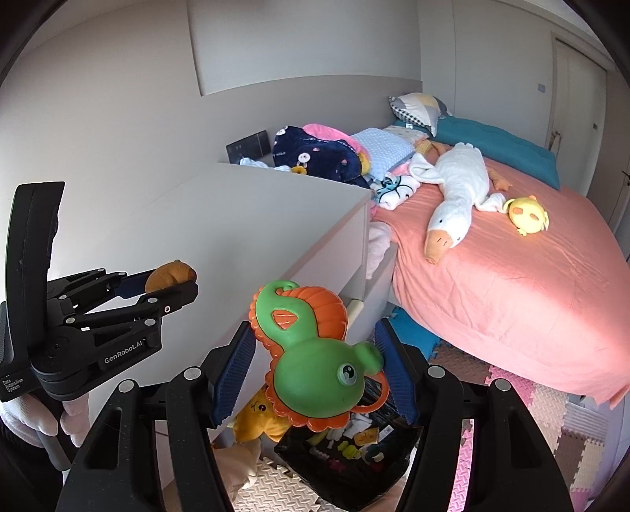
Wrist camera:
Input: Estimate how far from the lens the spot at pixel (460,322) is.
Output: 77.9 centimeters.
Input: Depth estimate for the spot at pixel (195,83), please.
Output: 46.0 centimeters.
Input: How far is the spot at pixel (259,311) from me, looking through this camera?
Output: 11.0 centimeters.
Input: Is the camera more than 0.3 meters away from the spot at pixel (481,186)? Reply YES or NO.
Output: YES.
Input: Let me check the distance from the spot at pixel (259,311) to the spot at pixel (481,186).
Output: 106.2 centimeters.
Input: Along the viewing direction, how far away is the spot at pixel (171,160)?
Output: 52.6 centimeters.
